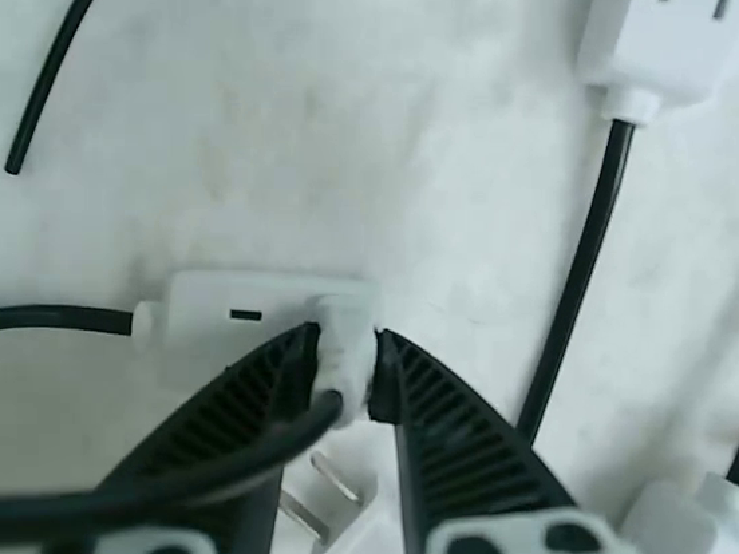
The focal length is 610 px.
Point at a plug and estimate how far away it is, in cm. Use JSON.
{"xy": [671, 14], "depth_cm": 11.7}
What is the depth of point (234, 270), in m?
0.131
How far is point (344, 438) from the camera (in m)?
0.137
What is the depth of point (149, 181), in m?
0.129
